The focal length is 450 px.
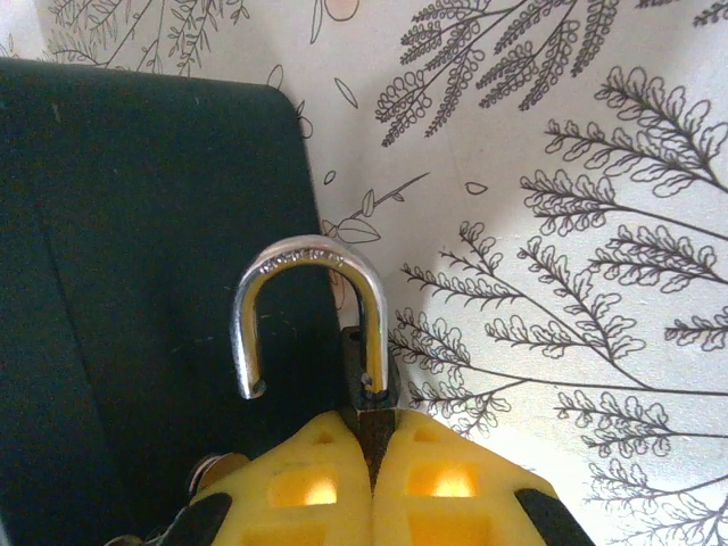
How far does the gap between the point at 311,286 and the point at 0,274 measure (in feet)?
0.190

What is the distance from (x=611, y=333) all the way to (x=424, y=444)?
0.126ft

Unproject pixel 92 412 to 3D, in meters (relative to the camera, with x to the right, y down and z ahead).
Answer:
(-0.042, 0.021, 0.067)

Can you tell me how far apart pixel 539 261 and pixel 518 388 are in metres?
0.027

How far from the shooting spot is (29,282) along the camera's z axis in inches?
2.36

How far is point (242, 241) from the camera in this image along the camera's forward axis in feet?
0.293

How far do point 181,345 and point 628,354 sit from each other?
7.9 centimetres

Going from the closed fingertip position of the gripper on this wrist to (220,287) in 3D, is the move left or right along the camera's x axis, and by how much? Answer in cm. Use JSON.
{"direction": "left", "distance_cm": 2.9}

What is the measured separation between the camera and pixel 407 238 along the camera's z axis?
9.7 centimetres

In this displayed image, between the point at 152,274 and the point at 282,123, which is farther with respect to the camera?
the point at 282,123

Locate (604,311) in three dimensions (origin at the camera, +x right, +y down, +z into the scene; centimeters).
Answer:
(4.2, 0.7, 7.8)

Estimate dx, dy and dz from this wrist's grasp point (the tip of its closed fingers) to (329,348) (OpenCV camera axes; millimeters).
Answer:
(-10, -17, 16)

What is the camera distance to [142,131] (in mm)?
74

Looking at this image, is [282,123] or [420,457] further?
[282,123]

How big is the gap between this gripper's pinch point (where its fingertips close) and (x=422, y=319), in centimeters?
2.8

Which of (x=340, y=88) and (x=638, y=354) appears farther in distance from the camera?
(x=340, y=88)

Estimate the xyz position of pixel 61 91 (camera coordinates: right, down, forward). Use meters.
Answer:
(-0.045, -0.027, 0.064)

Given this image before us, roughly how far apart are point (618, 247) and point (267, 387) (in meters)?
0.072

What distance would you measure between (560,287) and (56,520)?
8.9cm

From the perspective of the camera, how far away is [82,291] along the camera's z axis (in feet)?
0.215

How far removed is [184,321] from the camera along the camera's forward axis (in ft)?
0.259

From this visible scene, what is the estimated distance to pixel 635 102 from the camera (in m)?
0.068

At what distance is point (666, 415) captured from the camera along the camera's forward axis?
0.251 ft

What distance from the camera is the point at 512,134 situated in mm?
79

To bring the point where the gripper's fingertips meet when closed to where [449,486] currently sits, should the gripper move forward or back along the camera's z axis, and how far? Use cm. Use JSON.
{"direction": "back", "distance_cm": 2.0}
